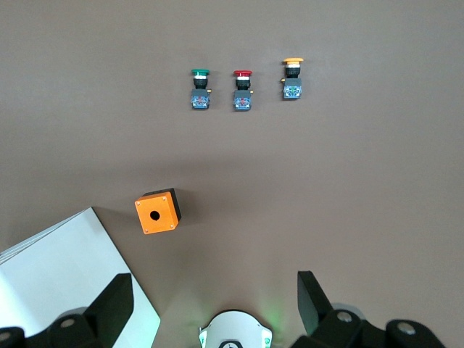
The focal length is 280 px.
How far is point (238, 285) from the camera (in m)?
0.70
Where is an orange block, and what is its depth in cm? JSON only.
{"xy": [156, 206], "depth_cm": 59.5}
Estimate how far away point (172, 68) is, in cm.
58.7
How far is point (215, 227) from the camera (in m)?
0.66
